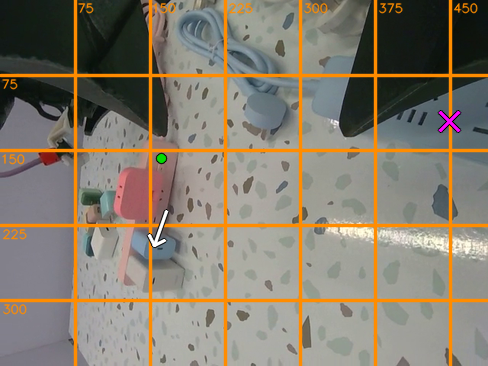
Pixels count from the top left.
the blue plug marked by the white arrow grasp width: 0.037 m.
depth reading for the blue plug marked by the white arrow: 0.376 m.
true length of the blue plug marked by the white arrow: 0.058 m.
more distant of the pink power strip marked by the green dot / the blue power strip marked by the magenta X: The pink power strip.
